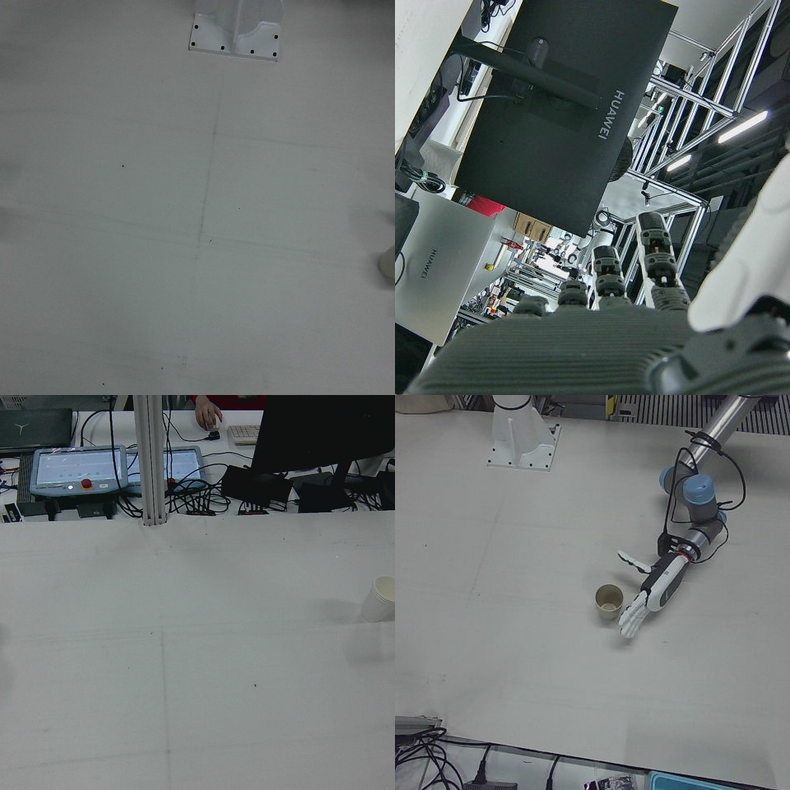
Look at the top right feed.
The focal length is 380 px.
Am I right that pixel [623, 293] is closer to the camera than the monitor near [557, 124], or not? Yep.
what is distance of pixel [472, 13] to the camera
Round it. ~73 cm.
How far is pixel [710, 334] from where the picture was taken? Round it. ~8 cm.
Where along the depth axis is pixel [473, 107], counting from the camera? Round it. ~107 cm.
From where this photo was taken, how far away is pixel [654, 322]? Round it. ~11 cm.
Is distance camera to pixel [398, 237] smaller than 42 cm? Nope.
